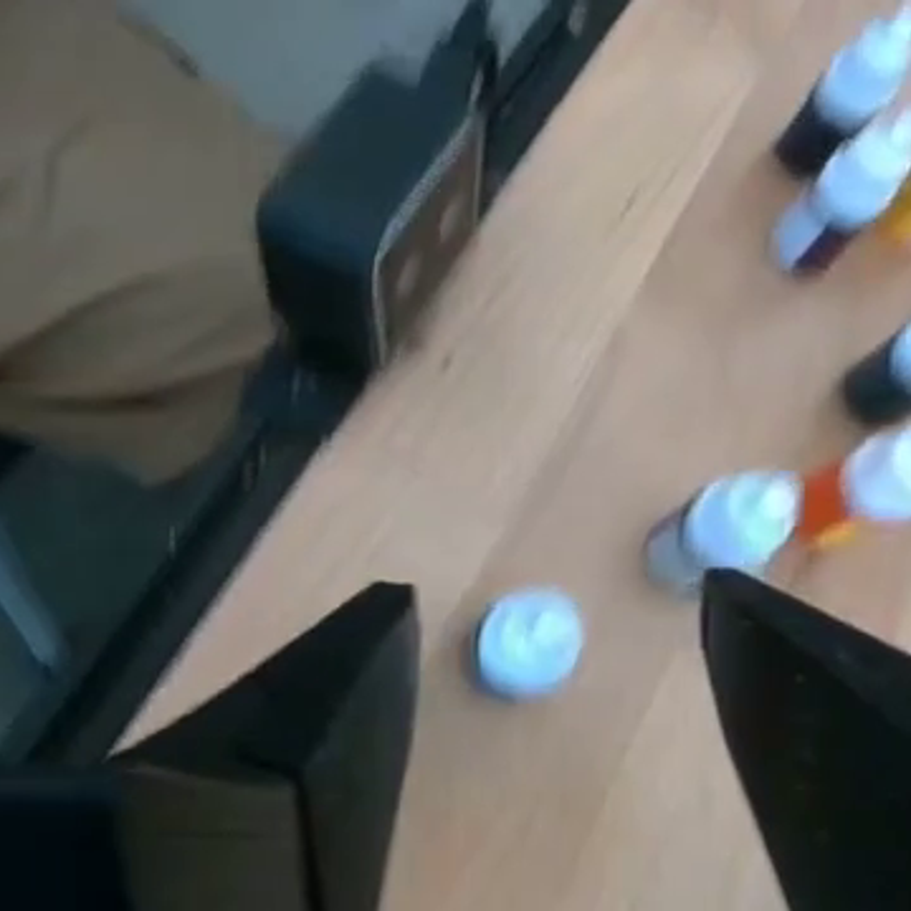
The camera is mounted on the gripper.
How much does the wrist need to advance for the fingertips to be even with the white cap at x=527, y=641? about 24 millimeters
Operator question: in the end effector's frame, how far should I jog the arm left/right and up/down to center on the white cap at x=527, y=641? 3 millimeters to the left, 23 millimeters down
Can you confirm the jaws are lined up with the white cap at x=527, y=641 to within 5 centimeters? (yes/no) yes
